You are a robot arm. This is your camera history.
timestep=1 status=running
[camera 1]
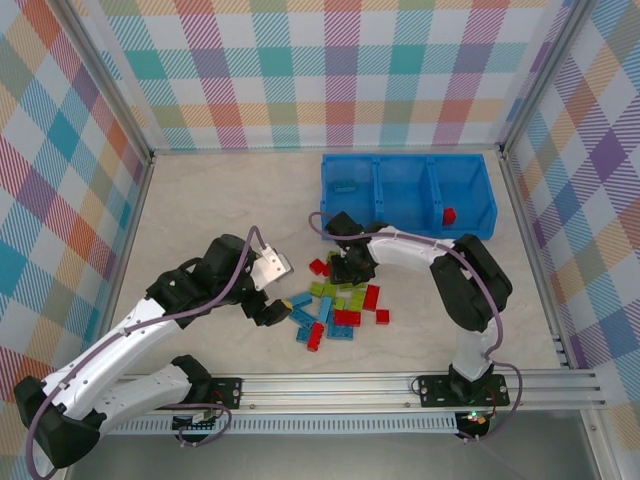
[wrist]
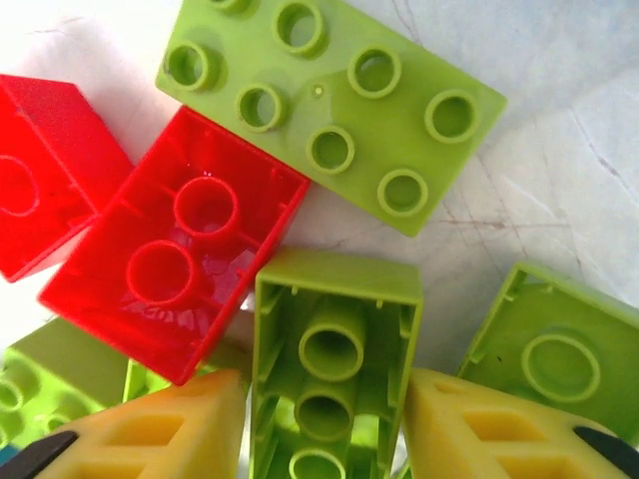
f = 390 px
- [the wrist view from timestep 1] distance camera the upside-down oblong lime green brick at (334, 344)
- It's about 8.5 centimeters away.
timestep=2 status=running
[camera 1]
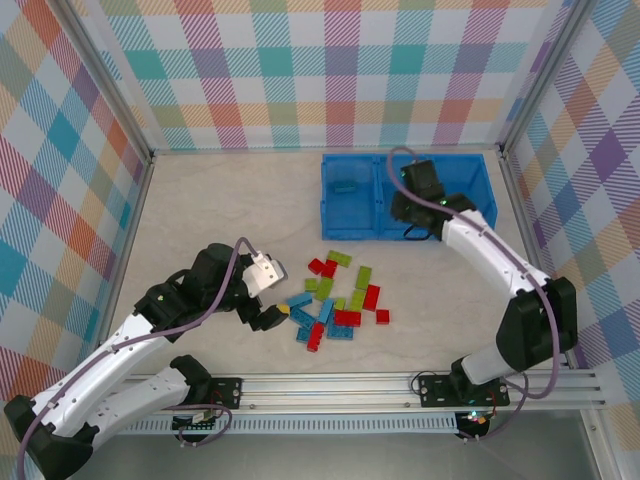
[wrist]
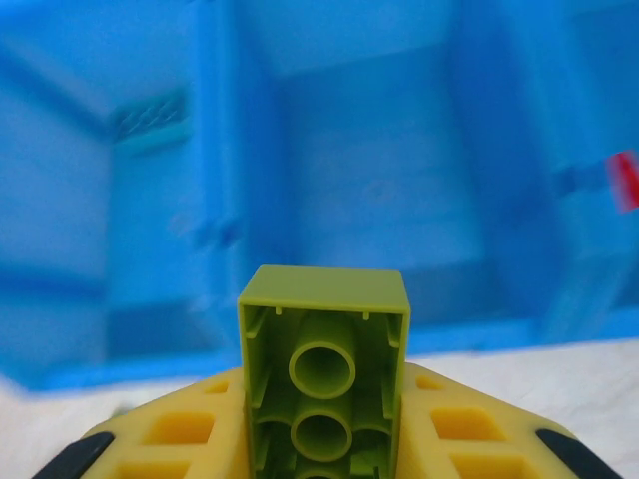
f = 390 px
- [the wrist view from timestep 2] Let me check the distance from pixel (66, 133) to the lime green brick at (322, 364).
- Approximately 28.8 centimeters.
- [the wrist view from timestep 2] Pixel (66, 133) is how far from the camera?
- Pixel (66, 133) sits about 28.1 centimeters away.
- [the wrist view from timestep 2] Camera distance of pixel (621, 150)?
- 25.6 centimeters from the camera.
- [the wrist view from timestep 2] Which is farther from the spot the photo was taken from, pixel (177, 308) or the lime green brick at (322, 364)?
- It's pixel (177, 308).
